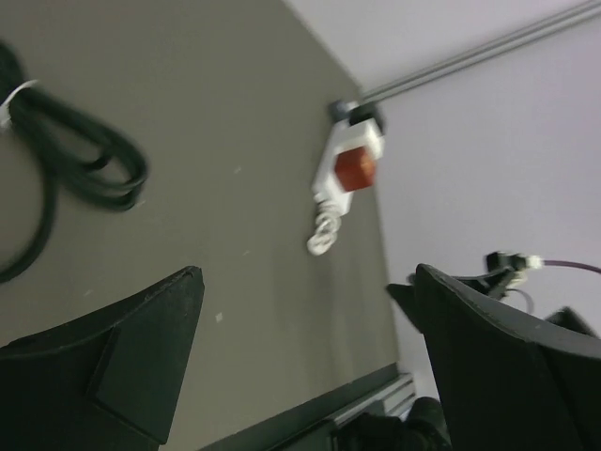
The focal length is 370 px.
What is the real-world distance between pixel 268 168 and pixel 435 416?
0.422m

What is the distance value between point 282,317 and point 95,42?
13.90 inches

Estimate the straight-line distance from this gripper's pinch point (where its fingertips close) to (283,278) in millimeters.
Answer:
343

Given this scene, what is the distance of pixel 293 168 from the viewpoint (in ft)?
1.840

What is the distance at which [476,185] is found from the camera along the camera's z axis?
2.761 feet

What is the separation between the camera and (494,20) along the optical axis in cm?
78.8

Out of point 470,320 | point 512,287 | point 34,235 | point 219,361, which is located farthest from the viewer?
point 512,287

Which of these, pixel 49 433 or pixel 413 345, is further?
pixel 413 345

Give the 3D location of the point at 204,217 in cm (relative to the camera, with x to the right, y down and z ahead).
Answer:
(-10.7, -0.9, 38.9)

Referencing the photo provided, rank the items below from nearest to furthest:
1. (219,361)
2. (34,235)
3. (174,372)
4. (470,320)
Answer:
(470,320), (174,372), (34,235), (219,361)

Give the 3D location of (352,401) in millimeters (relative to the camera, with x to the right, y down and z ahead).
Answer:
(78, 291, 605)

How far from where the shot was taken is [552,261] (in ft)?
2.430

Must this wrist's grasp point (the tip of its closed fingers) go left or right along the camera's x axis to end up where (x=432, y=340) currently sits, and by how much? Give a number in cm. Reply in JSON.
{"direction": "right", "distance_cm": 4.4}

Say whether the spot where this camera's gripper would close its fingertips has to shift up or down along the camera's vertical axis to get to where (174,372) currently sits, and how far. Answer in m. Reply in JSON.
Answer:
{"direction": "down", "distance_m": 0.029}

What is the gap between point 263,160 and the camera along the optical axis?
499 mm

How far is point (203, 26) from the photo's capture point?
0.442 m

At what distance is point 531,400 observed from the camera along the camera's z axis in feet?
0.233

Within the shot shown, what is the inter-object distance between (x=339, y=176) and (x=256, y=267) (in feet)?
0.869

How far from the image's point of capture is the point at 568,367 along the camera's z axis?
61 millimetres

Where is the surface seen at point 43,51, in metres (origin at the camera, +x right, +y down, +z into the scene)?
(-0.202, -0.135, 0.279)

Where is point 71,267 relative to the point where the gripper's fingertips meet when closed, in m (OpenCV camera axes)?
(-0.174, 0.011, 0.120)

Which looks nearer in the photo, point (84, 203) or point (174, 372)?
point (174, 372)

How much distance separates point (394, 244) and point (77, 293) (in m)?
0.764

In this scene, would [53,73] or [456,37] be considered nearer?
[53,73]

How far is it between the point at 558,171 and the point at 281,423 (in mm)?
733

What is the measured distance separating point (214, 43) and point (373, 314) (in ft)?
1.758

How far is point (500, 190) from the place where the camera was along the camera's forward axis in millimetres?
815
